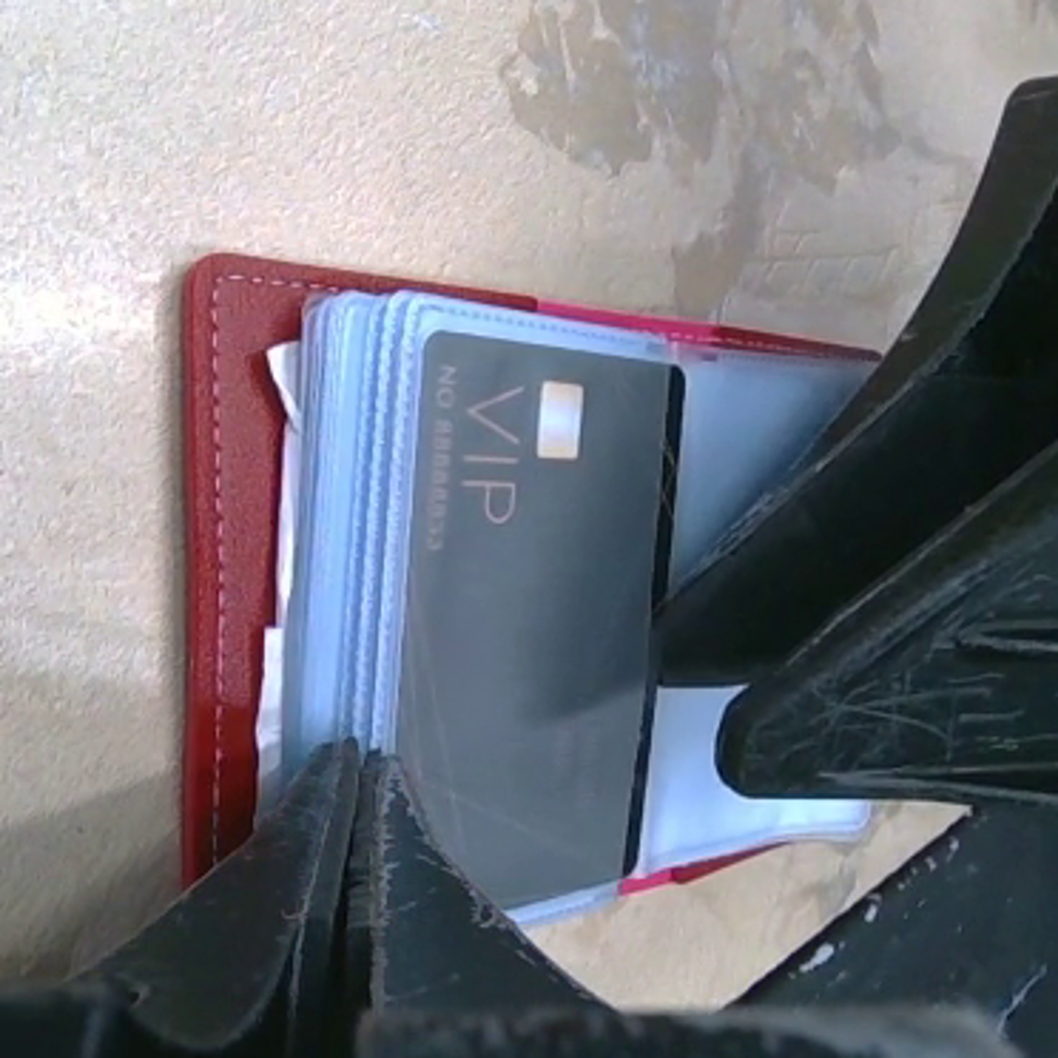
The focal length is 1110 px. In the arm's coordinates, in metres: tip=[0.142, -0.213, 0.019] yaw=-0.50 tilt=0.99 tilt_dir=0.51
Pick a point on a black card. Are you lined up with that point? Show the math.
Black card: at (544, 467)
Where the gripper would land if lowered straight down: (308, 761)
Offset right in the image ≈ 0.029 m
Offset up in the image ≈ 0.042 m
Image right, in the arm's axes = (cos(yaw), sin(yaw)) = (cos(-0.50), sin(-0.50)) = (0.878, -0.479)
Image up, in the arm's axes = (-sin(yaw), cos(yaw)) = (0.479, 0.878)
Move = offset right × image right + offset up × image up = 0.029 × (0.878, -0.479) + 0.042 × (0.479, 0.878) = (0.046, 0.023) m
Goal = tip + move = (0.142, -0.213) + (0.046, 0.023) = (0.188, -0.190) m
Length of the move = √(0.046² + 0.023²) = 0.051 m
Lined up (within 0.02 m)? 0.051 ≥ 0.02, so no
